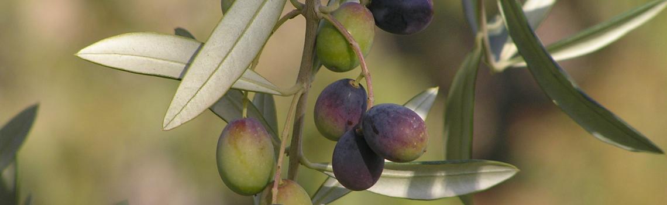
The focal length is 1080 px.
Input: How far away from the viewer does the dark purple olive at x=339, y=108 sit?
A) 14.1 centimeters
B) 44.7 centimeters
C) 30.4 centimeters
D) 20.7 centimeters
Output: C) 30.4 centimeters
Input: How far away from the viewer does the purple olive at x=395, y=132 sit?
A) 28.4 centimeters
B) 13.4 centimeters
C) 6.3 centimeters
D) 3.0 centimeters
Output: A) 28.4 centimeters
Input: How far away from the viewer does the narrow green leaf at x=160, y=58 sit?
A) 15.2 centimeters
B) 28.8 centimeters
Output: B) 28.8 centimeters
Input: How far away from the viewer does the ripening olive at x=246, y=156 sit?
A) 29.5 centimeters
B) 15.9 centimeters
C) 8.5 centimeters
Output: A) 29.5 centimeters
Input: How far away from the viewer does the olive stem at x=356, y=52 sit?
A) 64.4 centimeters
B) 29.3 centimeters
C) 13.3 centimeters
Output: B) 29.3 centimeters
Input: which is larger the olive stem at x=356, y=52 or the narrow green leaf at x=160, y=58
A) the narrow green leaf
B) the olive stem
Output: A) the narrow green leaf
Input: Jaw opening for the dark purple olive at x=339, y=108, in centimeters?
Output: 1.3 centimeters
